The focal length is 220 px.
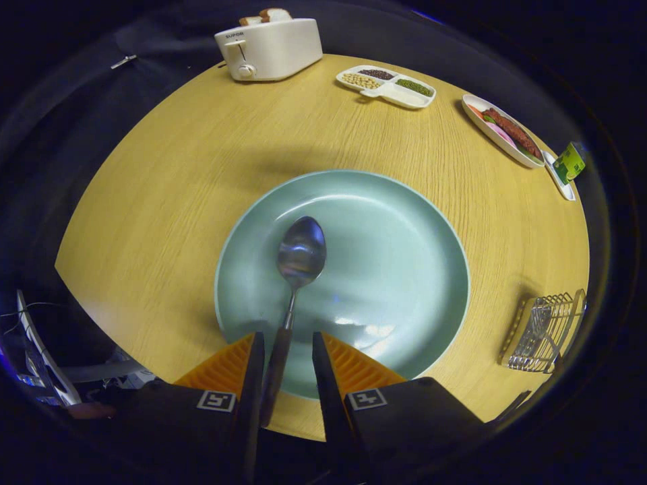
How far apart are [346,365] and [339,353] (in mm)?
15

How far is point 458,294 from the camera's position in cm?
15.7

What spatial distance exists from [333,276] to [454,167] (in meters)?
0.216

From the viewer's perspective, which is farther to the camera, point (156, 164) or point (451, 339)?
point (156, 164)

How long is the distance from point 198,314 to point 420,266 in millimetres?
209

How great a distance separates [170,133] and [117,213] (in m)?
0.173

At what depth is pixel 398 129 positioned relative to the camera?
0.246 metres

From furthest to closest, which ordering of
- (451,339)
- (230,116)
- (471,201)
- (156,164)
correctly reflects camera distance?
1. (230,116)
2. (156,164)
3. (471,201)
4. (451,339)

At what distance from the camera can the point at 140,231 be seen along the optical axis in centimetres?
19.9

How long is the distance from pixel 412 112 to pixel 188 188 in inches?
13.38

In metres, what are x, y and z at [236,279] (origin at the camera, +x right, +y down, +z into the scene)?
(-0.070, 0.035, 0.167)

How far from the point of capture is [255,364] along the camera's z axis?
0.095m

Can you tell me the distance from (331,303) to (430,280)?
0.090 m

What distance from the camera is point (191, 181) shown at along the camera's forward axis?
219 millimetres

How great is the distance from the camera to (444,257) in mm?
176

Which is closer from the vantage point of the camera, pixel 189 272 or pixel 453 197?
pixel 189 272

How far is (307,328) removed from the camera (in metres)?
0.165

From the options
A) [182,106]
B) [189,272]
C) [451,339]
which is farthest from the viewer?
[182,106]

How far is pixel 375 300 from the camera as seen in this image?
17.3 centimetres

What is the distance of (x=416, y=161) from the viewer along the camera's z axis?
0.227 meters

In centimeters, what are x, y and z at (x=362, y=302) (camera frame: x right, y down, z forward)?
(3.3, 5.6, 17.3)

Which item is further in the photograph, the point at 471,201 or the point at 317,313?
the point at 471,201

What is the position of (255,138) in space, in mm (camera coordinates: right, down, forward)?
(-80, -152, 240)
